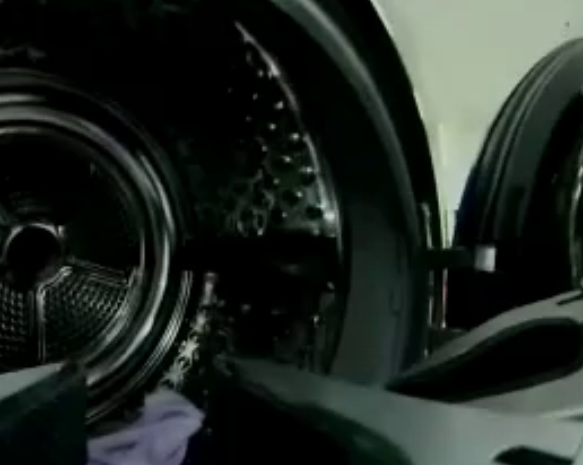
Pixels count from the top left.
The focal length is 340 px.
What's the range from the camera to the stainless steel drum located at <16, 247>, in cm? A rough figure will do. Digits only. 41
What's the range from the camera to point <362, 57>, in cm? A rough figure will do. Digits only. 24
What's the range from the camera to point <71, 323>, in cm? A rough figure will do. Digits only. 48
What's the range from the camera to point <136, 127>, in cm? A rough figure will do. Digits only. 53
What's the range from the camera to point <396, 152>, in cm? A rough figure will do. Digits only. 28
